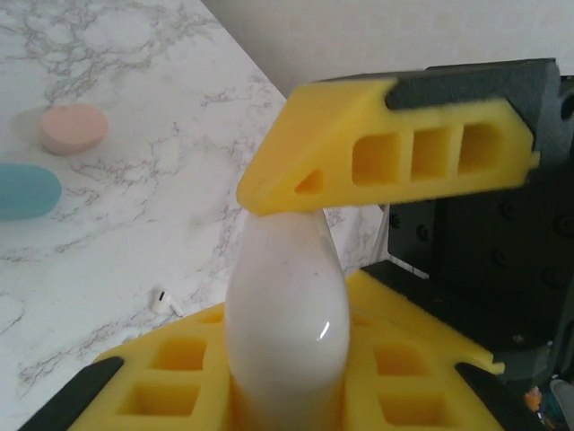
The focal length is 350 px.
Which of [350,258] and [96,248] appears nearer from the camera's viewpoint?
[96,248]

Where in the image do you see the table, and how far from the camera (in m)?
[134, 233], 0.341 m

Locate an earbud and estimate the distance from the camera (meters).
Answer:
(161, 299), 0.324 meters

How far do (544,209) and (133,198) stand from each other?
0.346 metres

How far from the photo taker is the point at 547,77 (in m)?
0.072

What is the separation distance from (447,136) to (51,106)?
0.389m

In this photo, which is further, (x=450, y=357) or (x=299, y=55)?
(x=299, y=55)

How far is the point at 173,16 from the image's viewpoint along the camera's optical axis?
0.544 m

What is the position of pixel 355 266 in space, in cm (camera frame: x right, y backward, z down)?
(11.4, -56.5, 8.2)

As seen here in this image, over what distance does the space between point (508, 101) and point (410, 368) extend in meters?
0.058

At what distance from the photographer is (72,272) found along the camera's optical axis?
0.951ft

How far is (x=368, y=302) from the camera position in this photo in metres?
0.116

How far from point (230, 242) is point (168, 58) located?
281mm

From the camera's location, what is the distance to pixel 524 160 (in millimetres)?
78

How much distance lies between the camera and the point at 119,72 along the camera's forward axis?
1.381 feet

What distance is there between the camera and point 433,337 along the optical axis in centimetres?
9.9

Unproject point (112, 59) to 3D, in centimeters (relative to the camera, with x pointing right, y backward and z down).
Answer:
(-20.8, -42.2, -18.8)

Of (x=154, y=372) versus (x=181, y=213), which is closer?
(x=154, y=372)

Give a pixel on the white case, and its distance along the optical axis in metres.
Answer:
(287, 332), 0.058 metres

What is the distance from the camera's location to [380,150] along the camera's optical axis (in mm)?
73
